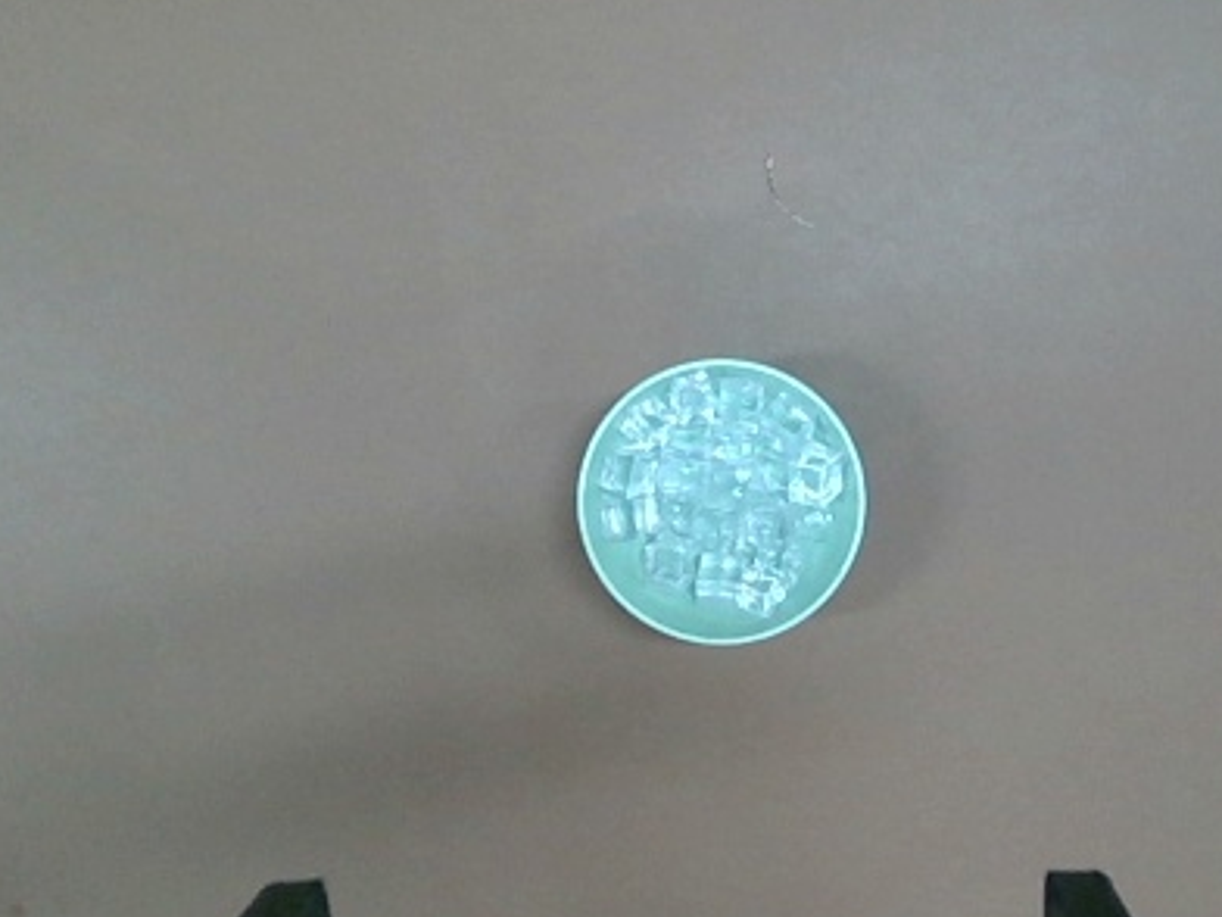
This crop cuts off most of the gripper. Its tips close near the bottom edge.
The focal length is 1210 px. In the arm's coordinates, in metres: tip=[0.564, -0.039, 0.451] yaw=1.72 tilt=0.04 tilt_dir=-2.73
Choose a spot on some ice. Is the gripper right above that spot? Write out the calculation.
Ice: at (731, 491)
Where the gripper would land: (749, 511)
Error right in the picture ≈ -0.009 m
Error up in the picture ≈ 0.010 m
Picture right, in the arm's axes = (cos(yaw), sin(yaw)) = (cos(1.72), sin(1.72)) = (-0.149, 0.989)
Picture up, in the arm's axes = (-sin(yaw), cos(yaw)) = (-0.989, -0.149)
Move = error right * picture right + error up * picture up = -0.009 * (-0.149, 0.989) + 0.010 * (-0.989, -0.149) = (-0.009, -0.010) m
New position = tip + move = (0.564, -0.039) + (-0.009, -0.010) = (0.555, -0.049) m
Distance to move = sqrt((-0.009)^2 + (-0.010)^2) = 0.013 m
Lined up (within 0.02 m)? 0.013 < 0.02, so yes
